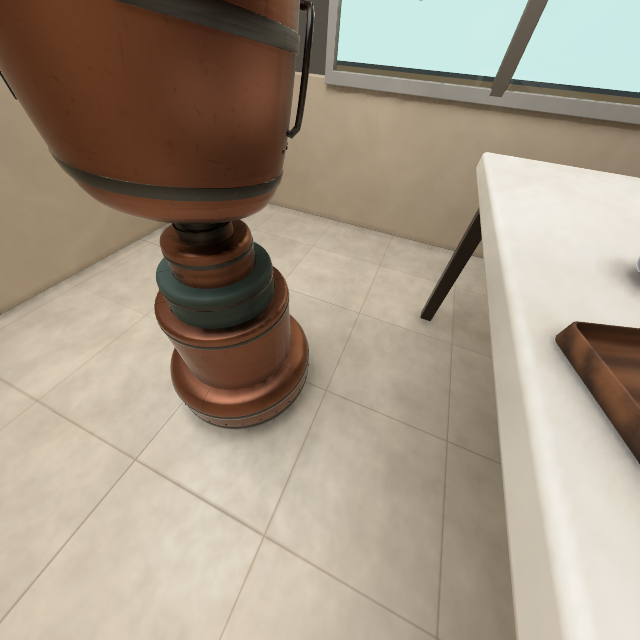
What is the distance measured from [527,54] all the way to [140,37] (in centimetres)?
177.6

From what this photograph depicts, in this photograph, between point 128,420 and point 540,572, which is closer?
point 540,572

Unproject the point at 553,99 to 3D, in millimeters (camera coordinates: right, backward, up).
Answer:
(1120, -1151, 1058)

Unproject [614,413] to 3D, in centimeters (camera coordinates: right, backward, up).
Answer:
(25.4, -20.7, -8.1)

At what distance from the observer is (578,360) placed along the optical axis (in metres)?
0.241

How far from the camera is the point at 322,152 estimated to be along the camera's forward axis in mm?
1720

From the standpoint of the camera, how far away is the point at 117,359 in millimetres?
1056

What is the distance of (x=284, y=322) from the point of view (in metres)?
0.739

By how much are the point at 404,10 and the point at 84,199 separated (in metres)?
1.932

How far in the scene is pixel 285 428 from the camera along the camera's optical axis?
0.911 meters

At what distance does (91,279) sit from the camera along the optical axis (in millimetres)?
1379

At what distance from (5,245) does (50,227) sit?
7.55 inches

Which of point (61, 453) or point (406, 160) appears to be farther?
point (406, 160)

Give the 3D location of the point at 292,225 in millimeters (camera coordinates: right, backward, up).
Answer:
(-222, -1939, 763)

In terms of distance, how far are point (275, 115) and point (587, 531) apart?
21.04 inches

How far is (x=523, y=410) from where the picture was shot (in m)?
0.227

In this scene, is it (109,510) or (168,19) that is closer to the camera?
(168,19)

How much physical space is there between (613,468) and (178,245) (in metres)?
0.700

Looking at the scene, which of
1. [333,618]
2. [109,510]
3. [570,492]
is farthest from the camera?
[109,510]

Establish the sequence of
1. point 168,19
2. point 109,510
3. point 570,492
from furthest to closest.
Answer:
point 109,510
point 168,19
point 570,492

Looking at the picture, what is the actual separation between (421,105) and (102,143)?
169.4cm

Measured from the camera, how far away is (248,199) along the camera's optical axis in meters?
0.402

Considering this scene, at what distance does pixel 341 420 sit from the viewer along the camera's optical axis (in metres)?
0.944
